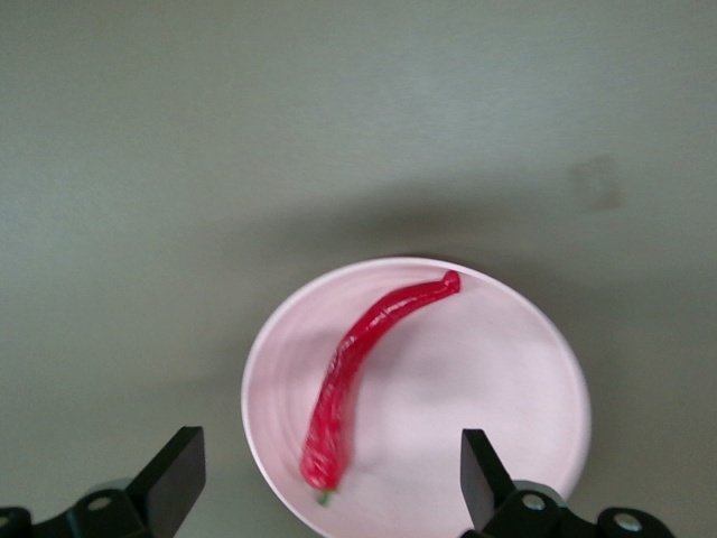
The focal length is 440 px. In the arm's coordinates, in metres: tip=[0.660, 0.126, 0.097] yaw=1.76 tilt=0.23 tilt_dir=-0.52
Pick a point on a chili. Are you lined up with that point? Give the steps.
Chili: at (341, 372)
Spot straight below the gripper: (366, 343)
Gap right in the image ≈ -0.014 m
Gap up in the image ≈ -0.017 m
Image right, in the arm's axes = (cos(yaw), sin(yaw)) = (cos(1.76), sin(1.76)) = (-0.188, 0.982)
Image up, in the arm's axes = (-sin(yaw), cos(yaw)) = (-0.982, -0.188)
Move = gap right × image right + gap up × image up = -0.014 × (-0.188, 0.982) + (-0.017) × (-0.982, -0.188) = (0.019, -0.011) m
New position = tip + move = (0.660, 0.126) + (0.019, -0.011) = (0.679, 0.115) m
Length of the move = √(0.019² + (-0.011)²) = 0.022 m
Lined up (within 0.02 m)? 0.022 ≥ 0.02, so no
